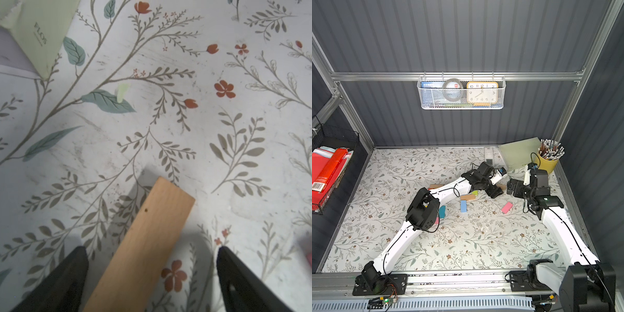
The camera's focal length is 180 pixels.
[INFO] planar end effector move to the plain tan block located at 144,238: Left 0.3 cm, then up 1.2 cm.
